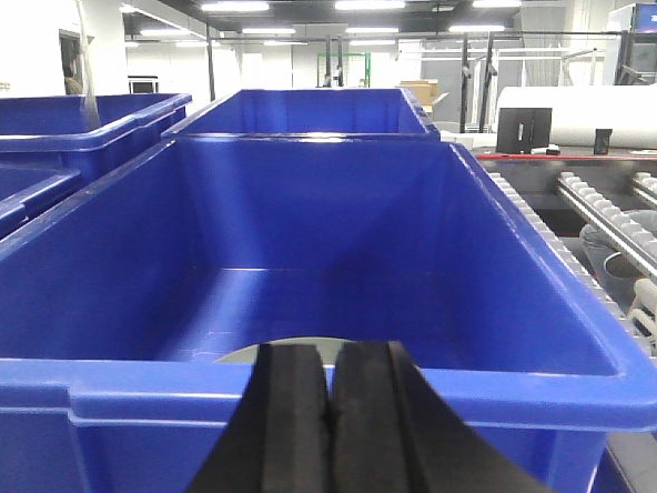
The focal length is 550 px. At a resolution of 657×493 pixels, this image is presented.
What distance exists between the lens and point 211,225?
67.8 cm

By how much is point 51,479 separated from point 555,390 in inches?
8.14

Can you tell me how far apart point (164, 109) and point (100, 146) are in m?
0.229

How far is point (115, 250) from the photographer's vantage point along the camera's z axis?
0.480m

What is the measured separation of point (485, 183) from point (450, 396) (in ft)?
0.996

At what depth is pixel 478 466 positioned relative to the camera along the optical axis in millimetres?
75

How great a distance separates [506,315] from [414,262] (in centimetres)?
28.4

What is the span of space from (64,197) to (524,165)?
2.925 ft

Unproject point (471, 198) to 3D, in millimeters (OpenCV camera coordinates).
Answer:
(132, -45, 509)

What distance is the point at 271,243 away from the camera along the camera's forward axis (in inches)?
26.74

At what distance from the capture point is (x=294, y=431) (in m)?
0.086

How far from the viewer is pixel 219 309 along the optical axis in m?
0.597

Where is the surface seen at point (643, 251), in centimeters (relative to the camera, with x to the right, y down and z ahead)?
(42.6, 0.7, 75.1)

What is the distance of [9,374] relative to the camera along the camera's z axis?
8.60 inches

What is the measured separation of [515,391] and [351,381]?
0.434 feet

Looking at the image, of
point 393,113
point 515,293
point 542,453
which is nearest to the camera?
point 542,453

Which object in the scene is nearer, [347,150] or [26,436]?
[26,436]

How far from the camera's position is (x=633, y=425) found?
0.205 m

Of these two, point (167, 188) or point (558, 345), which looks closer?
point (558, 345)

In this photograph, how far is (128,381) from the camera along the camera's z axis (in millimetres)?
212

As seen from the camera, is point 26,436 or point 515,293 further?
point 515,293

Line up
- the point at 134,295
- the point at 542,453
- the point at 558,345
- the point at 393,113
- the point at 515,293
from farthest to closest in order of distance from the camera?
1. the point at 393,113
2. the point at 134,295
3. the point at 515,293
4. the point at 558,345
5. the point at 542,453

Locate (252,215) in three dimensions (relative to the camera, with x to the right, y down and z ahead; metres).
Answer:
(-0.093, -0.037, 0.668)
